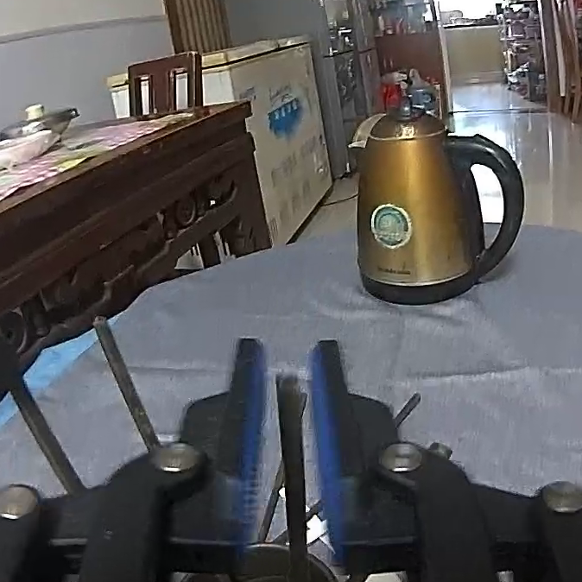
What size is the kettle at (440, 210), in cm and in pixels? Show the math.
Physical size: about 21.3 cm
Edge pixels: (437, 117), (443, 300)
Apparent size = sqrt((443 - 437)^2 + (300 - 117)^2) = 183 px
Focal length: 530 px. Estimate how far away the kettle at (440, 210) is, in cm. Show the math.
Depth = focal length * physical size / apparent size = 530 * 21.3 / 183 = 61.7 cm
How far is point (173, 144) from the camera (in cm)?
88.5
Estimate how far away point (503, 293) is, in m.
0.589
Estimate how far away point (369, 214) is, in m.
0.623
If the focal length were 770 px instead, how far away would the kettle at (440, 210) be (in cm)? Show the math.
Depth = focal length * physical size / apparent size = 770 * 21.3 / 183 = 89.6 cm
